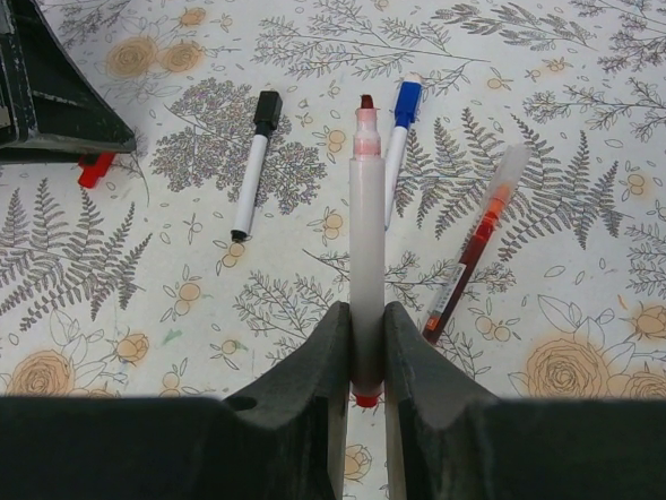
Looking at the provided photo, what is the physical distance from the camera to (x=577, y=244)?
26.2 cm

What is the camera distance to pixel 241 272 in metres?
0.293

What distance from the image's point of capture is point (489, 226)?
26.8cm

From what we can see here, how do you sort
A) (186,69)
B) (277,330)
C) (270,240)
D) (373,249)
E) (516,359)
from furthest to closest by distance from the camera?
(186,69) > (270,240) > (277,330) > (516,359) > (373,249)

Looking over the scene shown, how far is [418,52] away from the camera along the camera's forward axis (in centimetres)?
33.1

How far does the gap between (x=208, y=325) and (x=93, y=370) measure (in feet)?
0.231

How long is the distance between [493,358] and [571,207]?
3.91 inches

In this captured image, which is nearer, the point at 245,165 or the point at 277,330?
the point at 277,330

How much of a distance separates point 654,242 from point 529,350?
93mm

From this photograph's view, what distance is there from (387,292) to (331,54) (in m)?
0.177

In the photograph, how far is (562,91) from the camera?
0.300 metres

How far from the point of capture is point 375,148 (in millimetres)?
120

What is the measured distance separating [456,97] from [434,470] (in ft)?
0.975

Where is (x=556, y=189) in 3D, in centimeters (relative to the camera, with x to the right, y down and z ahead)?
(13.1, -3.5, 27.6)

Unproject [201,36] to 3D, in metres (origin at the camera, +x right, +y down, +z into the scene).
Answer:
(-0.097, -0.158, 0.370)

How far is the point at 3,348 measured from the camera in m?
0.302

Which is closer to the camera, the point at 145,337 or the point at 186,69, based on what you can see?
the point at 145,337

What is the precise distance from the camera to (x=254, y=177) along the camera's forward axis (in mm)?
306

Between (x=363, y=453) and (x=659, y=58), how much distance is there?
0.302 meters

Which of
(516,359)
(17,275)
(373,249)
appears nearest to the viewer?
(373,249)

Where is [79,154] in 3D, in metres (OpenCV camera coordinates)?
(-0.162, -0.062, 0.326)

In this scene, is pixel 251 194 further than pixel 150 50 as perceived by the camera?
No

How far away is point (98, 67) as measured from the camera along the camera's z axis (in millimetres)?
376
